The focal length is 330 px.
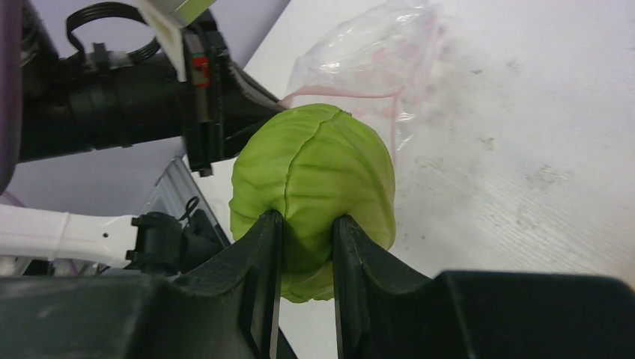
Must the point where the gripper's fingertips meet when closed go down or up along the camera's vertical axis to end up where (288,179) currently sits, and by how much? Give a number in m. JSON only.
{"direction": "up", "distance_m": 0.018}

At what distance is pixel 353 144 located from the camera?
0.15m

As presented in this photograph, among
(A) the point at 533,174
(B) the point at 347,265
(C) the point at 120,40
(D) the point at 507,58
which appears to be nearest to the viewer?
(B) the point at 347,265

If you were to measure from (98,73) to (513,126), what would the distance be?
1.246ft

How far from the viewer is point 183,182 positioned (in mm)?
700

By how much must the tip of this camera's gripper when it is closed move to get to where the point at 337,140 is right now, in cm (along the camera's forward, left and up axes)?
(0.0, -1.3, 3.6)

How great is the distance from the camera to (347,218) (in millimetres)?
131

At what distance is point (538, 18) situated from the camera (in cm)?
37.0

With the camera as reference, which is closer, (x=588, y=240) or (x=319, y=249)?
(x=319, y=249)

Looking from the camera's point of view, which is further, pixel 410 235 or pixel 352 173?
pixel 410 235

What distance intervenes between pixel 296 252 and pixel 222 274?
59 millimetres

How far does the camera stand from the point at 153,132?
0.684 feet

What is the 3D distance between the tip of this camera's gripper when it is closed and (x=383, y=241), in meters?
0.04

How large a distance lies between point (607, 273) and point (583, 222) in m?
0.04

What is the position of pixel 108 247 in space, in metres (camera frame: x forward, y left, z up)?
(0.423, 0.272, -0.090)

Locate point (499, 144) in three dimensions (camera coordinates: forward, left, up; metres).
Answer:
(0.354, -0.202, 0.038)

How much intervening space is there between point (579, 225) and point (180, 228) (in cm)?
49.4

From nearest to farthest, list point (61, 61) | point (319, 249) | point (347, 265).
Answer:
point (347, 265)
point (319, 249)
point (61, 61)

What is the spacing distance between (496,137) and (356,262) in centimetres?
33.8

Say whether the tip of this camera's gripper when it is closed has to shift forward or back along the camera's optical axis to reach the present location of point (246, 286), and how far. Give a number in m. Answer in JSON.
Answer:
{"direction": "back", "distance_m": 0.083}

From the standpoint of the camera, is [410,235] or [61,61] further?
[410,235]

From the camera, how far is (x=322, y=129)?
5.90 inches

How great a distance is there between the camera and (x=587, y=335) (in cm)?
3.0

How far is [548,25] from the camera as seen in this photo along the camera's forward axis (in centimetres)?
36.2

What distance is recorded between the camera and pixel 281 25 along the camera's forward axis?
67.1cm

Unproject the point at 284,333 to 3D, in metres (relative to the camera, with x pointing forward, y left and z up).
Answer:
(0.438, 0.042, -0.209)

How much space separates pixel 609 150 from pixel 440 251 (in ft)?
0.59
